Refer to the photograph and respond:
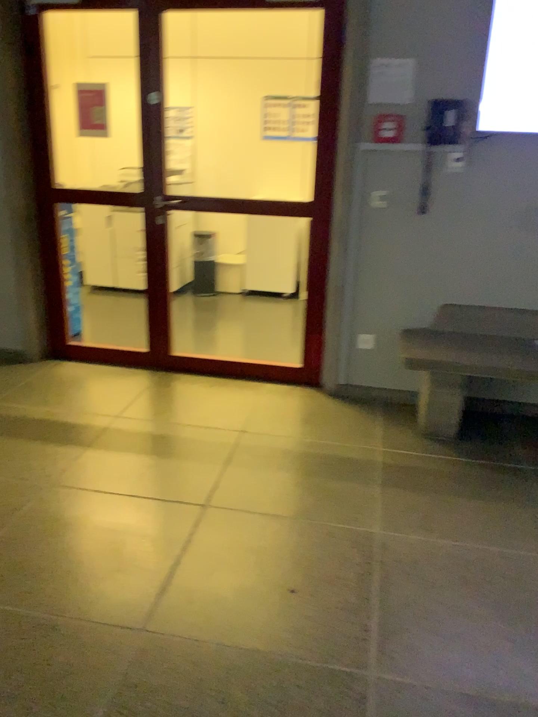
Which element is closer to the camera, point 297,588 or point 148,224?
point 297,588

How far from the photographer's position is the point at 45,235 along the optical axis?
3688mm

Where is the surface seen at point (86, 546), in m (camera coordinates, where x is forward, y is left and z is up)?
(2.15, 0.65, -0.71)

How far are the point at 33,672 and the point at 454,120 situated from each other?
2.86 m

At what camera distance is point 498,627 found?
186 centimetres

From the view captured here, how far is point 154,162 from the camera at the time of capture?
3.45 meters

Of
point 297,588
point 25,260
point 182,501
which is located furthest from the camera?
point 25,260

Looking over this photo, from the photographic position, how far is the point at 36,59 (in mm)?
3418

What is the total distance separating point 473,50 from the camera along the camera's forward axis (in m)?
2.86

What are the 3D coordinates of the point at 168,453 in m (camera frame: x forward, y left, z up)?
(2.80, 0.47, -0.49)

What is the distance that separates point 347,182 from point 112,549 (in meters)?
2.16

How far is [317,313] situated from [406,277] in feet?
1.89

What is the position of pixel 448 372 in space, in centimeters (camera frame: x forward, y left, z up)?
(293, -89, -11)

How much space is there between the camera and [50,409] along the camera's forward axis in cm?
320

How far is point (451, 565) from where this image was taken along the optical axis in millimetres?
2129

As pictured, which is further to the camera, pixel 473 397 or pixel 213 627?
pixel 473 397

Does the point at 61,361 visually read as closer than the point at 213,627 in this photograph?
No

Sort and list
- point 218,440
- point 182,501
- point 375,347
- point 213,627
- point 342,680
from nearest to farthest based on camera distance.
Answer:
point 342,680 → point 213,627 → point 182,501 → point 218,440 → point 375,347

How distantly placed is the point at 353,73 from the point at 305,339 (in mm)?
1496

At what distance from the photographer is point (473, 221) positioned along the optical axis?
10.2 ft

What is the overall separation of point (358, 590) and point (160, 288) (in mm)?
2319

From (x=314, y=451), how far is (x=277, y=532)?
26.6 inches

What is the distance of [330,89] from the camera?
10.4 feet
